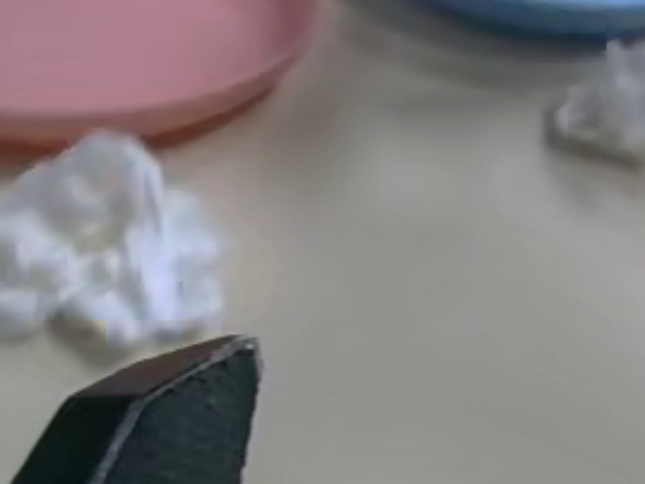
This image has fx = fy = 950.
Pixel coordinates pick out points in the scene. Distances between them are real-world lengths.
how far apart the spot at pixel <612, 126> and the spot at pixel <215, 294>
0.172m.
Any idea how far the spot at pixel <429, 256> is from the spot at pixel <612, 444>?
0.090m.
Compute the depth of the spot at pixel <215, 294> in camera coordinates.
0.285m.
how far away is the spot at pixel <429, 256> from the camera in this shot
0.309m.
depth of the spot at pixel <612, 444>
0.249m.
I want to know how far the spot at pixel <10, 299> is from the camera.
0.270m.
How far away from the viewer does the spot at pixel <612, 126> sit?
0.360m.
